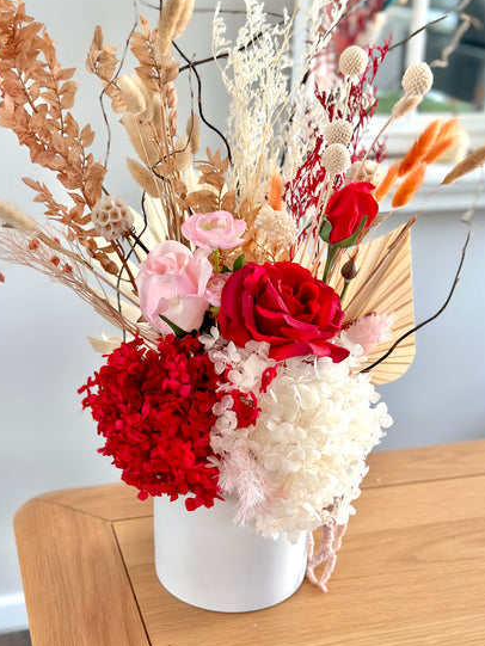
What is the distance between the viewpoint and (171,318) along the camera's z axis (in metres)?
0.65

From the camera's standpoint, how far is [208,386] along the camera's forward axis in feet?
2.15

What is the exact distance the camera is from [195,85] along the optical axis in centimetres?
125

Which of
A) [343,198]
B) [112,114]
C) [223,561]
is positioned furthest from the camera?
[112,114]

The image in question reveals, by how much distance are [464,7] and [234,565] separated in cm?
135

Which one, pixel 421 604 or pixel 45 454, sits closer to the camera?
pixel 421 604

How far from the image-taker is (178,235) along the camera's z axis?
72cm

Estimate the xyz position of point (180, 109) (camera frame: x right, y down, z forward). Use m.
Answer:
(-0.10, -0.35, 1.20)

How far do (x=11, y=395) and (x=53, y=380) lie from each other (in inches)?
3.1

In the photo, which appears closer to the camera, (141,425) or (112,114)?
(141,425)

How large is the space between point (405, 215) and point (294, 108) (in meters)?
0.72

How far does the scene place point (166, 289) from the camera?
2.09 ft

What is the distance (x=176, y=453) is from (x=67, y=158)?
29 centimetres

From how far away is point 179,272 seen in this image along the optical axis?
0.63 m

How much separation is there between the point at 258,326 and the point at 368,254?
0.71 ft

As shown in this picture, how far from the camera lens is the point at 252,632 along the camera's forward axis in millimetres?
756

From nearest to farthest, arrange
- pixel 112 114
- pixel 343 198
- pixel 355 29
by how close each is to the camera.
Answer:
pixel 343 198
pixel 112 114
pixel 355 29

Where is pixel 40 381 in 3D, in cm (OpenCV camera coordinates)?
(-38, 11, 135)

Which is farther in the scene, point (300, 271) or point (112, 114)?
point (112, 114)

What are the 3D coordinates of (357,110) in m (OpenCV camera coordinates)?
(0.11, -0.21, 0.71)

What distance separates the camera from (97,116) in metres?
1.21

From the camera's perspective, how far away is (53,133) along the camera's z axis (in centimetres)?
66

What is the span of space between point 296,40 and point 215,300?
741 mm
